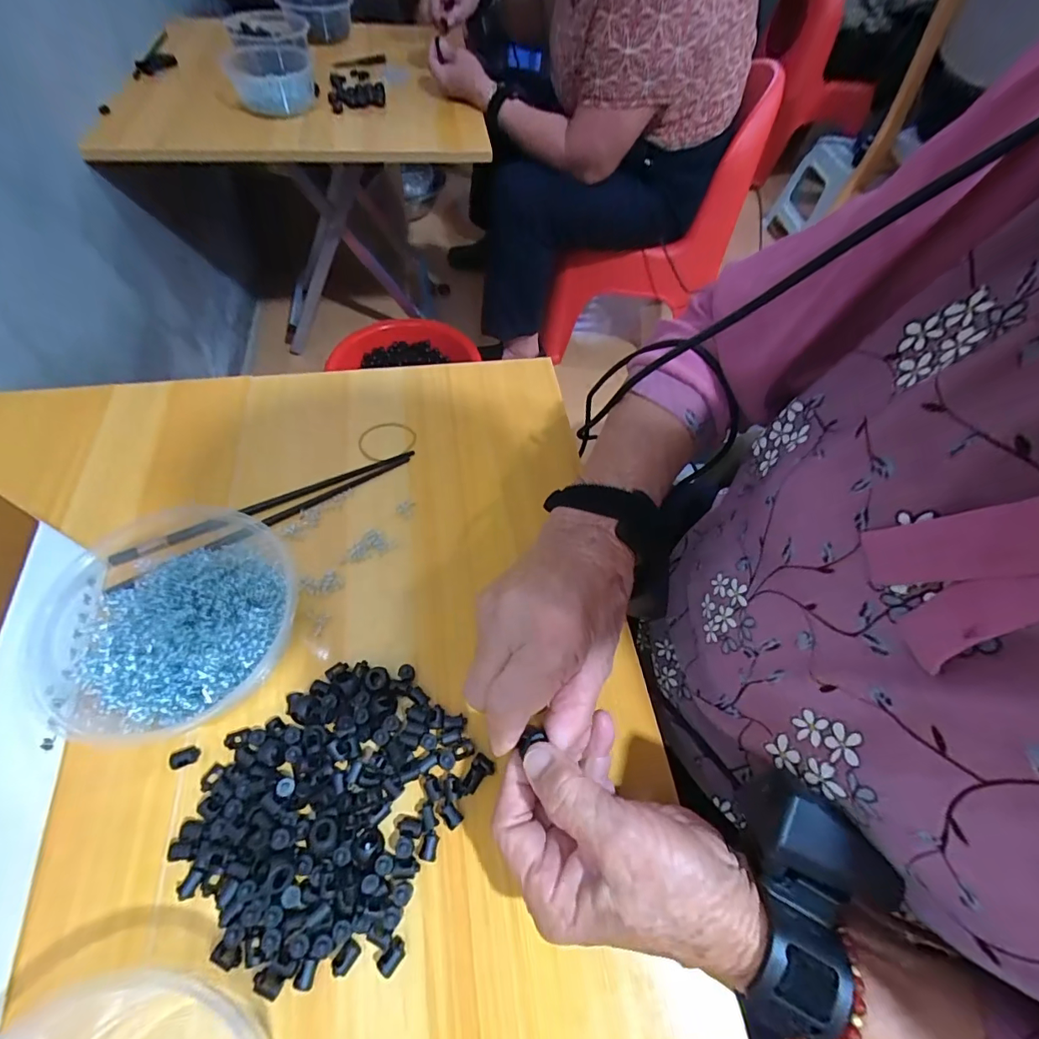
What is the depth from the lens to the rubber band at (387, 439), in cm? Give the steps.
Opposite edges: (358, 448), (415, 431)
Real span across the line of sight ≈ 5.5 cm
Span in the image = √((415 − 358)² + (448 − 431)²) = 59 px
Focal length ≈ 470 px
Distance from the camera = focal length × real span ÷ span in the image = 470 × 5.5 ÷ 59 = 43.8 cm
